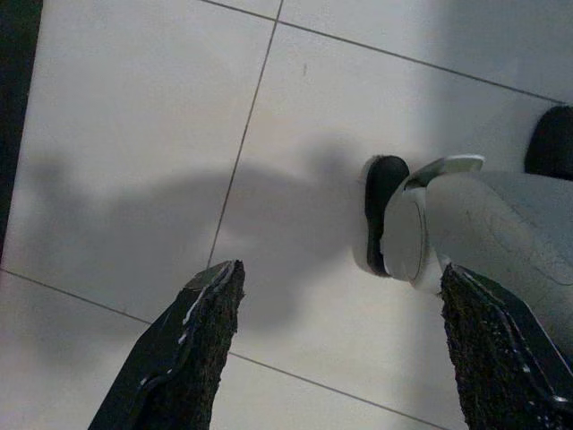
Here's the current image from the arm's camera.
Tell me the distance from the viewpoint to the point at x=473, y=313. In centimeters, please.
approximately 9.0 cm
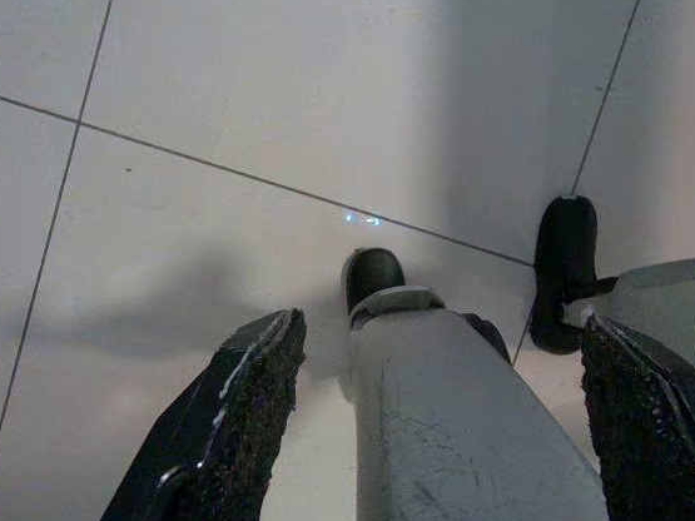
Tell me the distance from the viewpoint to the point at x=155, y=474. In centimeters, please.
approximately 7.1 cm
